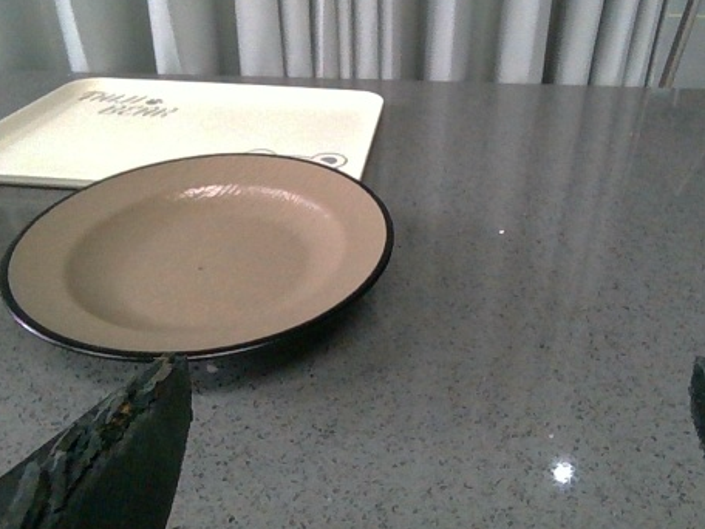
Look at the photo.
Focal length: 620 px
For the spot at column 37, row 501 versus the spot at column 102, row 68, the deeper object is the spot at column 102, row 68.
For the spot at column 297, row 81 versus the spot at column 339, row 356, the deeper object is the spot at column 297, row 81.
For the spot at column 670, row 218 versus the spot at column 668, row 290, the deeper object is the spot at column 670, row 218.
